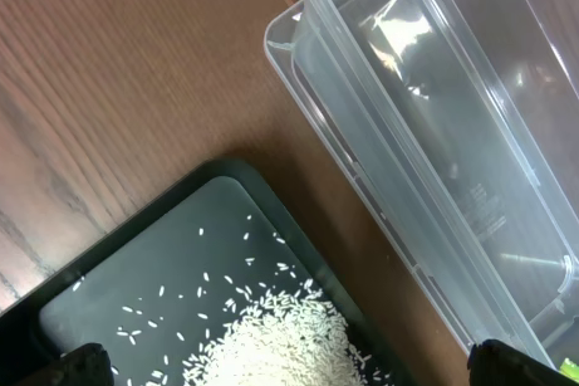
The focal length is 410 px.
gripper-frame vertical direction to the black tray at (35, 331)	down
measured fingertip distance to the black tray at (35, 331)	23.3 centimetres
